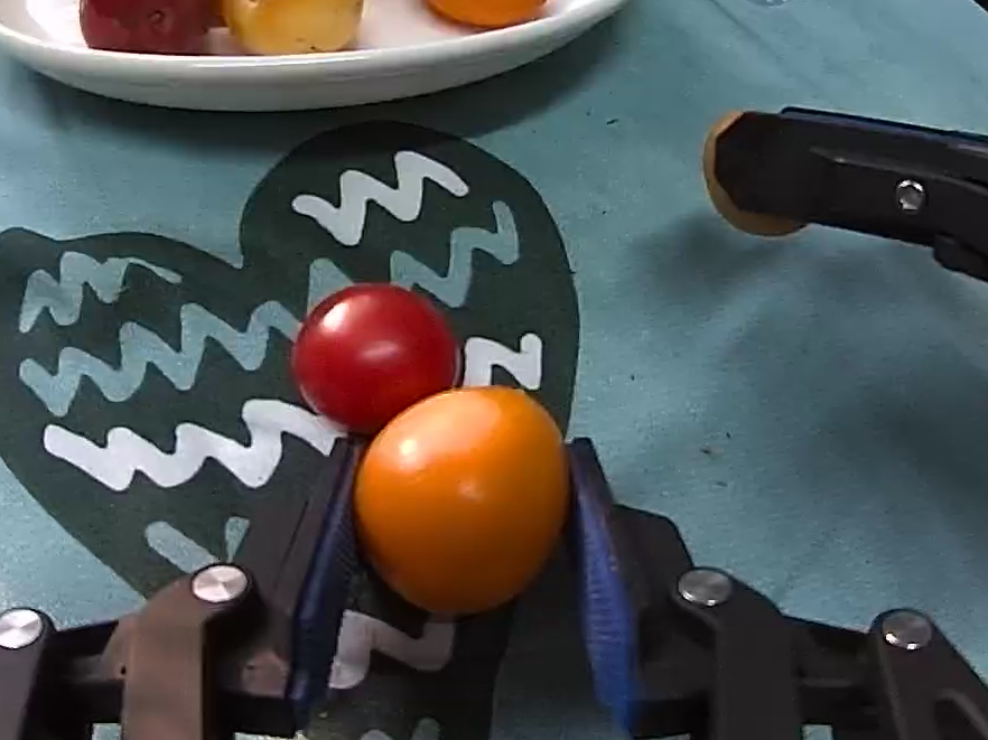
the red tomato at (375, 345) depth (m): 0.121
the orange tomato at (462, 487) breadth (m): 0.034
the red tomato at (375, 345) / the orange tomato at (462, 487) distance (m): 0.034
